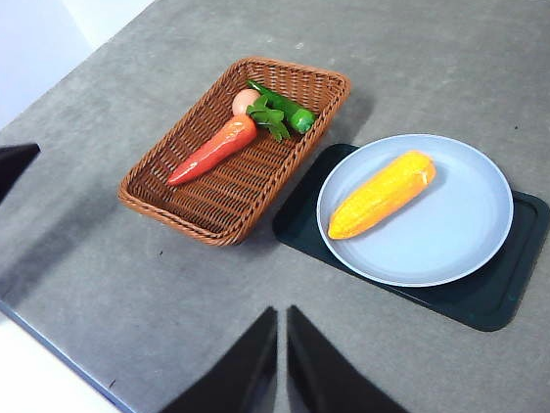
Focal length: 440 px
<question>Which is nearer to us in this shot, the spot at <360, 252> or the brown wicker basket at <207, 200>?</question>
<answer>spot at <360, 252></answer>
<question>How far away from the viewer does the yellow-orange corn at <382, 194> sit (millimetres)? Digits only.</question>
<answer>460</answer>
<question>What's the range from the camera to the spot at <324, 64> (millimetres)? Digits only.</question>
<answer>695</answer>
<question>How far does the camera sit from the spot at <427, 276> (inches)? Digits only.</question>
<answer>17.0</answer>
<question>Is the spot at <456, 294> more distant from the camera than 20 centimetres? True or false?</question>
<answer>True</answer>
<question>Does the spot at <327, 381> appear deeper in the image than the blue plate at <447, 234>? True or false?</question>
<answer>False</answer>
